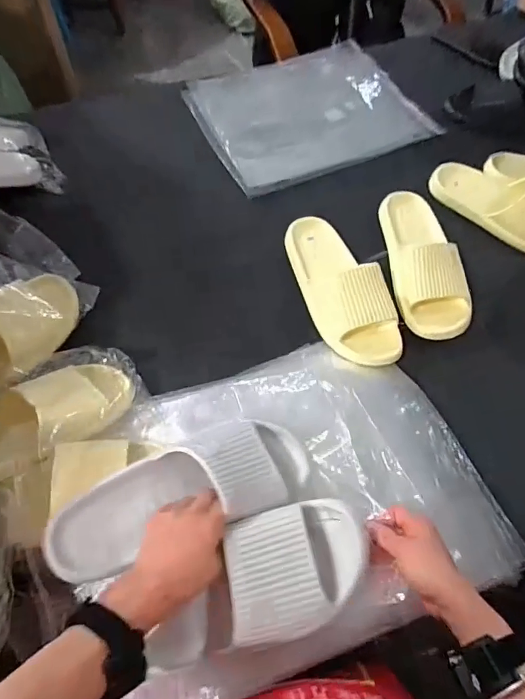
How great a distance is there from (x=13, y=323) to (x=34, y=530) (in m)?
0.25

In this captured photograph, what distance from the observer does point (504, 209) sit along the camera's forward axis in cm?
74.5

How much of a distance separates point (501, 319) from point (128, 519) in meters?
0.59

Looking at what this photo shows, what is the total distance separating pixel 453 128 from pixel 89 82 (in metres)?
2.13

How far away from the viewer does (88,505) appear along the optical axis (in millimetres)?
458

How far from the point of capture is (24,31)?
4.829 feet

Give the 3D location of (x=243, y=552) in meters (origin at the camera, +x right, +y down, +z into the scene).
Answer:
(-0.018, 0.192, 0.431)

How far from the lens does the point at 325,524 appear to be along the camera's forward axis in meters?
0.48

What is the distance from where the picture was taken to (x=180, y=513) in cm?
43.1

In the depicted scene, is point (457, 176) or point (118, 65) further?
point (118, 65)

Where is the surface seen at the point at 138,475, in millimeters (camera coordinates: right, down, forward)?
(-130, 132, 481)

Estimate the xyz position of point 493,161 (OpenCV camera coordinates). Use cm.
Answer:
(41.3, -33.6, 81.5)

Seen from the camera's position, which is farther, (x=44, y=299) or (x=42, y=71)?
(x=42, y=71)

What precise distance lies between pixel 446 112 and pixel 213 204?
0.49m

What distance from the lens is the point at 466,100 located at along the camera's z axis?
891 mm

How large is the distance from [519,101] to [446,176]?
0.25 meters

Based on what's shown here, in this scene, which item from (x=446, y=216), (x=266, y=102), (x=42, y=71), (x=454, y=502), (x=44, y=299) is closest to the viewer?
(x=454, y=502)

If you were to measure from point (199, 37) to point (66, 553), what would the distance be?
266.4 centimetres

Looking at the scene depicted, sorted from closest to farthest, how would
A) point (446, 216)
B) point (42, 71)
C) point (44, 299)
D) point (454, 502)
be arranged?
point (454, 502) → point (44, 299) → point (446, 216) → point (42, 71)

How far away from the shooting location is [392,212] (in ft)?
2.43

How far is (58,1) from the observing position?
2.02m

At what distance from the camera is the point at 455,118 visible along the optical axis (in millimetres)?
856

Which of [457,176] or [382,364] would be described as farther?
[457,176]
